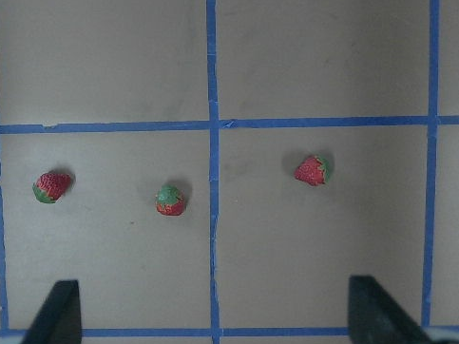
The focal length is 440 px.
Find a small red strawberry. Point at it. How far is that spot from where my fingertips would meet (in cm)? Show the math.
Where the fingertips would meet: at (211, 288), depth ≈ 16.0 cm
Small red strawberry: at (313, 171), depth ≈ 45.6 cm
Ahead = object depth − fingertip depth = 45.6 − 16.0 = 29.6 cm
Right of the fingertips ≈ 12.8 cm
Down from the fingertips ≈ -1.5 cm
Total distance = √(ahead² + right² + down²) = √(29.6² + 12.8² + (-1.5)²) = 32.3 cm
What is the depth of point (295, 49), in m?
0.47
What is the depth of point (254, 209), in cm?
49.0
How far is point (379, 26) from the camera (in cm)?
46.9
